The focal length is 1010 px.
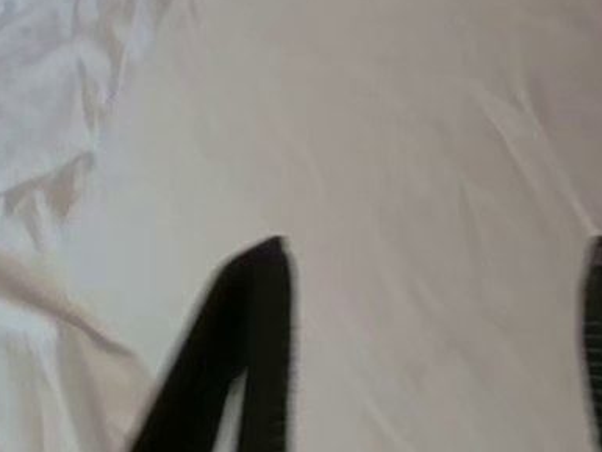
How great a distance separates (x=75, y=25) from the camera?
744 mm

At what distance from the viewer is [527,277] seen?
0.269 metres

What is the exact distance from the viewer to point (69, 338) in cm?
65.6

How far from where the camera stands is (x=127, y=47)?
697mm

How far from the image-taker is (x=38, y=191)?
28.43 inches

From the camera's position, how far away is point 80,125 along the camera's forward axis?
0.706 meters

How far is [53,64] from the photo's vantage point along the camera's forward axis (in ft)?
2.461
